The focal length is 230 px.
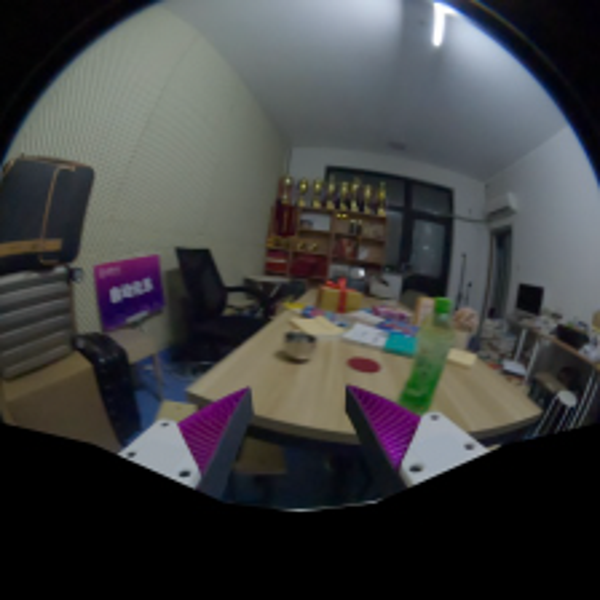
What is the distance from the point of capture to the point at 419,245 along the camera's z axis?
3325 millimetres

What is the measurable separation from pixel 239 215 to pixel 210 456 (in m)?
2.725

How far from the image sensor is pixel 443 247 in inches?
128.07

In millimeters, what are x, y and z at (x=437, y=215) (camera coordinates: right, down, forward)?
(2242, -1365, 3193)

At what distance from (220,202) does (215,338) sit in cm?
141.8

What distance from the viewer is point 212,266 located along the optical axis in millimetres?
1810

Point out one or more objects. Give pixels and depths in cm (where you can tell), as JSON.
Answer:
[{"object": "green bottle", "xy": [427, 360], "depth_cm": 33.7}, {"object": "shelf", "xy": [328, 229], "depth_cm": 338.8}, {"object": "long light wooden table", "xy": [344, 384]}]

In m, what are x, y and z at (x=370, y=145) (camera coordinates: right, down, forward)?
(1.104, -2.427, 3.015)

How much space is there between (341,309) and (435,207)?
130.30 inches

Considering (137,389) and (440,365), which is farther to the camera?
(137,389)

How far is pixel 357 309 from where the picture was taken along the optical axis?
3.744 feet

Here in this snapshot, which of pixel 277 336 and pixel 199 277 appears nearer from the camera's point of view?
pixel 277 336

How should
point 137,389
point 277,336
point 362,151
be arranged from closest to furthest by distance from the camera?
1. point 277,336
2. point 137,389
3. point 362,151

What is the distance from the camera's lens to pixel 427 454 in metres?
0.063

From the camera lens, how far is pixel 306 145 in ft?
11.074

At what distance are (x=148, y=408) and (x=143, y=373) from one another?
0.406 metres

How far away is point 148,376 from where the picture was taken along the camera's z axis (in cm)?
132.8

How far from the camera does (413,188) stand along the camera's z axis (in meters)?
3.212
